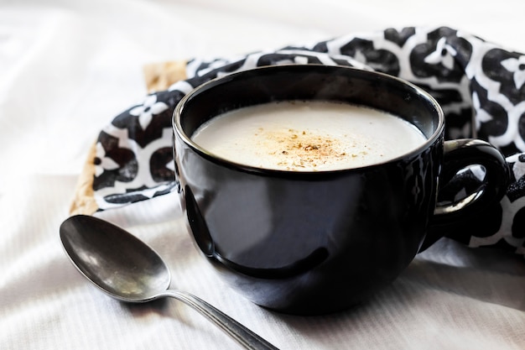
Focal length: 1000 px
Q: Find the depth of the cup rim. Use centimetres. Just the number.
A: 37.2
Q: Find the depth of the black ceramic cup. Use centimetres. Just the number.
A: 38.0
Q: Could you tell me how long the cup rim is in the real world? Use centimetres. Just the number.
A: 10.9
